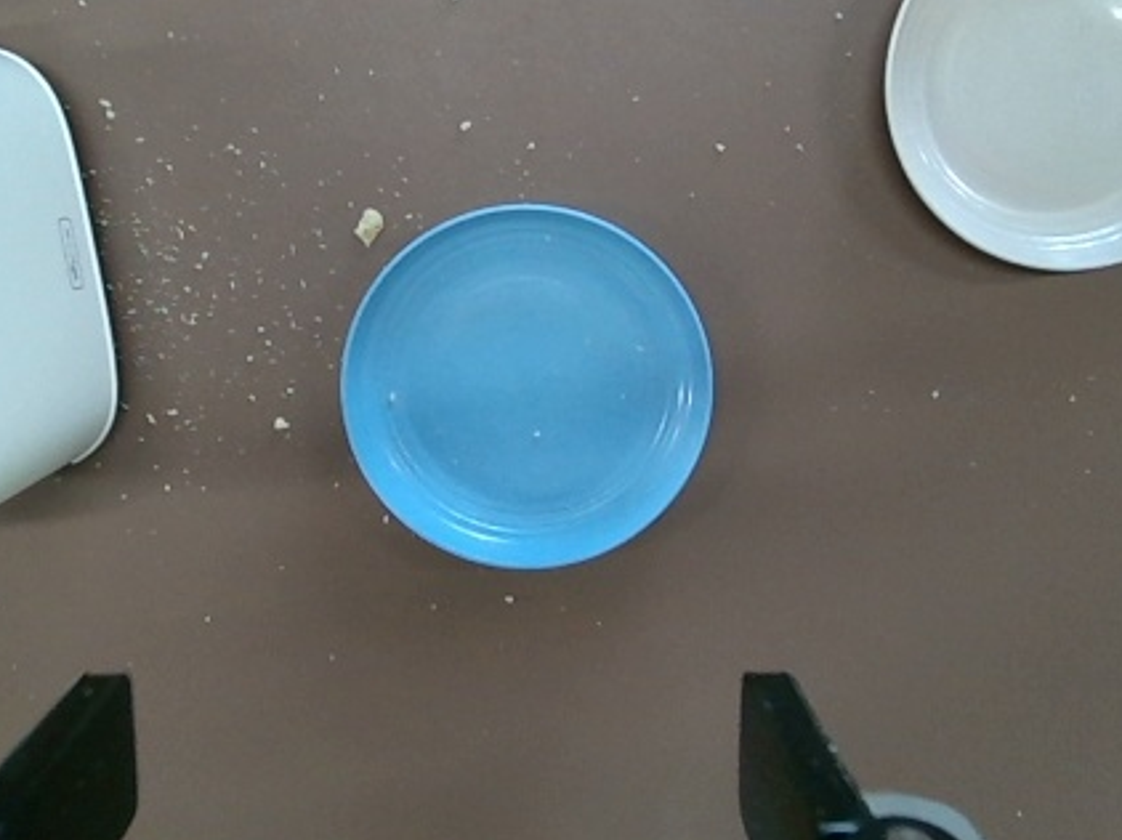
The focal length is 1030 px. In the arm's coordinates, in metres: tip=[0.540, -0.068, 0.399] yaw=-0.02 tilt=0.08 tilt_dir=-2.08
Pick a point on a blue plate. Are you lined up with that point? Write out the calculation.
Blue plate: at (530, 349)
Going straight down, the gripper lands at: (515, 303)
Offset right in the image: about 0.008 m
Offset up in the image: about -0.026 m
Image right, in the arm's axes = (cos(yaw), sin(yaw)) = (cos(-0.02), sin(-0.02)) = (1.000, -0.020)
Image up, in the arm's axes = (-sin(yaw), cos(yaw)) = (0.020, 1.000)
Move = offset right * image right + offset up * image up = 0.008 * (1.000, -0.020) + (-0.026) * (0.020, 1.000) = (0.007, -0.026) m
Goal = tip + move = (0.540, -0.068) + (0.007, -0.026) = (0.547, -0.094) m
Distance to move = sqrt(0.007^2 + (-0.026)^2) = 0.027 m
Lined up (within 0.02 m)? 0.027 >= 0.02, so no
